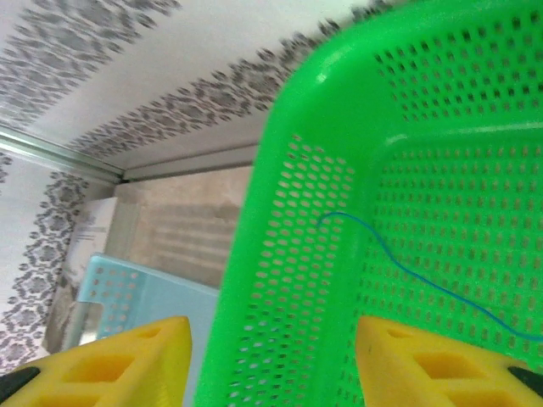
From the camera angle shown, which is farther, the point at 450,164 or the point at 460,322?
the point at 450,164

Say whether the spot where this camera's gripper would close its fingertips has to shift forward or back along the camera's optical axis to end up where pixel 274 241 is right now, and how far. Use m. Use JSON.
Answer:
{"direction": "forward", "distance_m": 0.141}

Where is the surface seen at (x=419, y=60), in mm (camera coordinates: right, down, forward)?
(90, -89, 201)

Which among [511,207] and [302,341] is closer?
[511,207]

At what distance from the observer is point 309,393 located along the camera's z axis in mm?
244

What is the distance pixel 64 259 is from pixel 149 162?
264mm

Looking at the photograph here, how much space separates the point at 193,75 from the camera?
0.31 meters

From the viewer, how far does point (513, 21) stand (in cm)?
16.2

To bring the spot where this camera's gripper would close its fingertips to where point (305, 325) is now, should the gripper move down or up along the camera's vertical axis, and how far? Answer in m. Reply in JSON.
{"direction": "down", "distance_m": 0.052}

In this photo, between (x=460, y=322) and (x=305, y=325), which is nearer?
(x=460, y=322)

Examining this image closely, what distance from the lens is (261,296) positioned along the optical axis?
22.7 centimetres

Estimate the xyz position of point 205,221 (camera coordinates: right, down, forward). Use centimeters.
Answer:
(-8.4, 1.9, 42.8)

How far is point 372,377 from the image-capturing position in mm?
80

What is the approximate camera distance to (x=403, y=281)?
0.786 feet

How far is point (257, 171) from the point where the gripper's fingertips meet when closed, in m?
0.15

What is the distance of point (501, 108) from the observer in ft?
0.69

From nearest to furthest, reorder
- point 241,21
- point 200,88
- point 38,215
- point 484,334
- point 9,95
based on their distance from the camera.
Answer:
point 484,334 → point 241,21 → point 200,88 → point 9,95 → point 38,215

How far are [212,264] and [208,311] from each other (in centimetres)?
5.4

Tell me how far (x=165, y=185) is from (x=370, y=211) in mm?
363

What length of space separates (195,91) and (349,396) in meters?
0.31

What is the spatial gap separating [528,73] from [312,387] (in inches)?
9.61

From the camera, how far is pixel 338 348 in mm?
253

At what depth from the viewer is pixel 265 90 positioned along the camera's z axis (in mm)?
316

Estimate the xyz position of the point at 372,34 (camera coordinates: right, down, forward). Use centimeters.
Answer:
(6.1, -10.4, 19.9)

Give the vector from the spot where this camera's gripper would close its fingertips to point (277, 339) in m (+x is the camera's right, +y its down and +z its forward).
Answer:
(0.003, 0.058, 0.140)

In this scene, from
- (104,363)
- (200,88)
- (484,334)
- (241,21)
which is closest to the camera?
(104,363)

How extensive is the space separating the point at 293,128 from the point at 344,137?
45 mm
